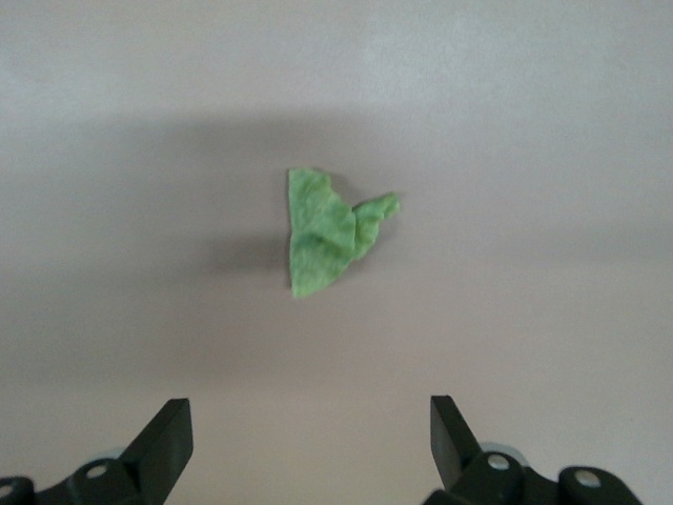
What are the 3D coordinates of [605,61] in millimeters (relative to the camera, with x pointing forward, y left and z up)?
(325, -215, 155)

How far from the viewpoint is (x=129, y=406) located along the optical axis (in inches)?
17.90

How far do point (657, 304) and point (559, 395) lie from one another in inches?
5.24

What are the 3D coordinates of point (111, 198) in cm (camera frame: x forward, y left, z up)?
(37.4, 21.0, 5.2)

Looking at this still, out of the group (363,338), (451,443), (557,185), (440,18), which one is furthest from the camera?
(363,338)

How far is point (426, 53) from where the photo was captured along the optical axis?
32.7 cm

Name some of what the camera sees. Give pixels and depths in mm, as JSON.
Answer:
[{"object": "wrinkly green lettuce", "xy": [327, 231], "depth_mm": 365}]

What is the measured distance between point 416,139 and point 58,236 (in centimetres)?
34.9

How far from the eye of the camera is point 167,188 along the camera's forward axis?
37.0 cm

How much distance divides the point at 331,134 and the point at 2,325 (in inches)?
15.62

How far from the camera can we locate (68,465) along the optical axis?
48.7 cm

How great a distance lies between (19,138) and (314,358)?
341 mm

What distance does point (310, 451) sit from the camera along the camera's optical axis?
47.1 centimetres

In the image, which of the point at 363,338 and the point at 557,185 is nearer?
the point at 557,185

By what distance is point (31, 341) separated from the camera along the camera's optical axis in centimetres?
42.9

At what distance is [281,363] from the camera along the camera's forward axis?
431 millimetres

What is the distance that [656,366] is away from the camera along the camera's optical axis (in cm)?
42.1

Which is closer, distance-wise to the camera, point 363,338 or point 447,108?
point 447,108
